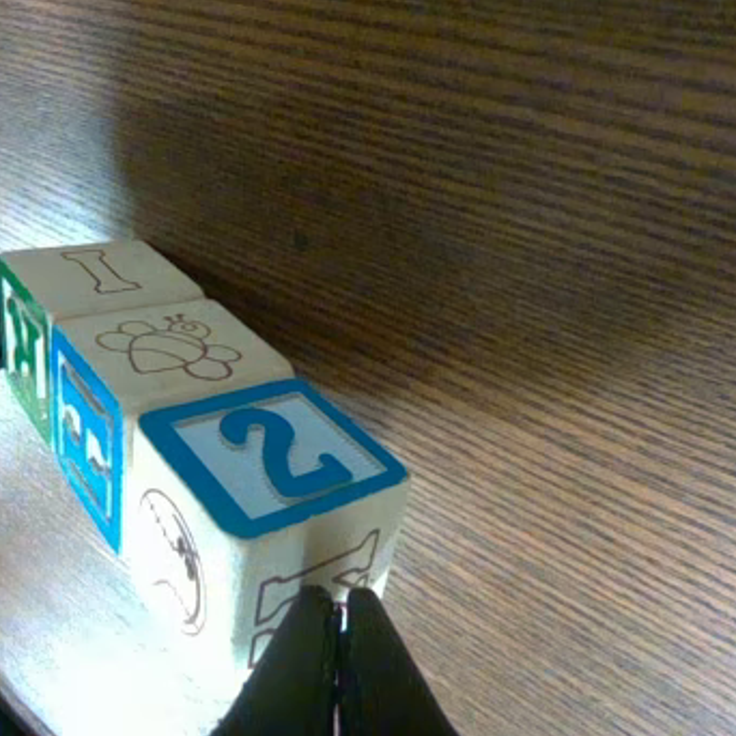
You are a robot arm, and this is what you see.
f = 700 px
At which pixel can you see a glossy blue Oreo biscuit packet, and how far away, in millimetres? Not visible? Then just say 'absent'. absent
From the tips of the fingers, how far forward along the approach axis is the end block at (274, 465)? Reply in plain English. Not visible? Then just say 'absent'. Something like 10 mm.
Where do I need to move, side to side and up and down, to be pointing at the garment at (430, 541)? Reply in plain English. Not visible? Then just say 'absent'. absent
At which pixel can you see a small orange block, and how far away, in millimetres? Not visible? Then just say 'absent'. absent
